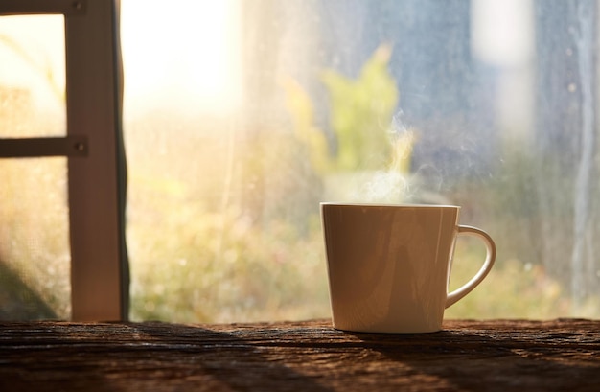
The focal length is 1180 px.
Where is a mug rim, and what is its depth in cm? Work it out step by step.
Pixel: (385, 205)
Edges: (319, 203), (459, 206)
Apparent size = sqrt((459 - 319)^2 + (206 - 203)^2) = 140 px
Actual size: about 9.0 cm
Depth = focal length * actual size / apparent size = 1180 * 9.0 / 140 = 75.9 cm
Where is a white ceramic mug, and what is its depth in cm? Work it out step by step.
Pixel: (394, 265)
Edges: (329, 268), (494, 259)
Apparent size = sqrt((494 - 329)^2 + (268 - 259)^2) = 165 px
Actual size: about 10.7 cm
Depth = focal length * actual size / apparent size = 1180 * 10.7 / 165 = 76.5 cm
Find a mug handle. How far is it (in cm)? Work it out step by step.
Pixel: (481, 271)
Edges: (448, 307), (485, 232)
Apparent size = sqrt((485 - 448)^2 + (307 - 232)^2) = 84 px
Actual size: about 5.7 cm
Depth = focal length * actual size / apparent size = 1180 * 5.7 / 84 = 80.1 cm
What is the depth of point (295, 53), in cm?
118.6
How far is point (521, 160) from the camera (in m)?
1.196
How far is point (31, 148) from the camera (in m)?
0.957
